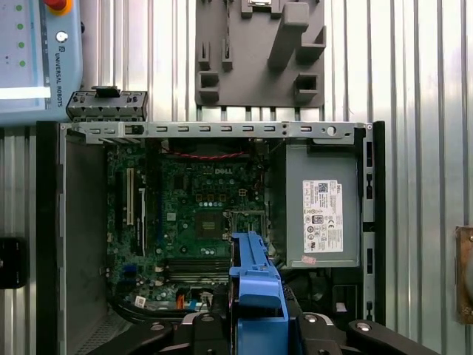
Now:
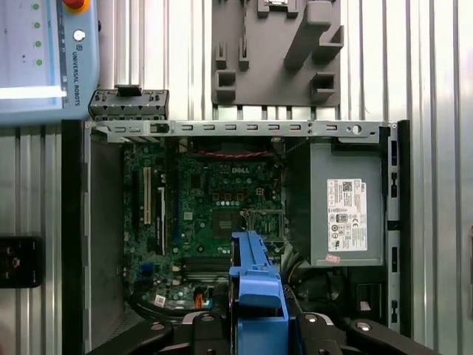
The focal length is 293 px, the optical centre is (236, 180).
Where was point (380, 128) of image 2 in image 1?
[355, 129]
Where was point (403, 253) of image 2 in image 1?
[378, 254]
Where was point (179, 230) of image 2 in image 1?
[162, 231]
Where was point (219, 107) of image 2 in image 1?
[203, 108]
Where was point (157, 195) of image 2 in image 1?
[138, 196]
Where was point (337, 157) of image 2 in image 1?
[313, 159]
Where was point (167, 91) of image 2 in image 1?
[145, 92]
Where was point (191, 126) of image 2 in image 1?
[166, 128]
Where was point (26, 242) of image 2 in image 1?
[9, 243]
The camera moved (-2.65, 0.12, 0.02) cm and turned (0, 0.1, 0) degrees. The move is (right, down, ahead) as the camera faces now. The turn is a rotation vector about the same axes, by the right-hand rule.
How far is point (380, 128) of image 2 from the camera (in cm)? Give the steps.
Same point in image 1: (355, 129)
Lens distortion: small
Corrected for the turn = (355, 129) rotated by (0, -0.1, 0) degrees = (354, 129)
Disparity in x = 354 - 380 = -26 px
Pixels from centre = 354 - 236 = 118 px
Depth = (focal length * move right - pixels from centre * move ahead) / disparity = (293 * (-2.65) - 118 * 0.02) / (-26) = (-776.45 - 2.36) / (-26) = -778.81 / (-26) = 30.0 cm
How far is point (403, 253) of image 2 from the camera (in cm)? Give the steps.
Same point in image 1: (378, 254)
Lens distortion: small
Corrected for the turn = (378, 254) rotated by (0, -0.1, 0) degrees = (377, 254)
Disparity in x = 377 - 403 = -26 px
Pixels from centre = 377 - 236 = 141 px
Depth = (focal length * move right - pixels from centre * move ahead) / disparity = (293 * (-2.65) - 141 * 0.02) / (-26) = (-776.45 - 2.82) / (-26) = -779.27 / (-26) = 30.0 cm
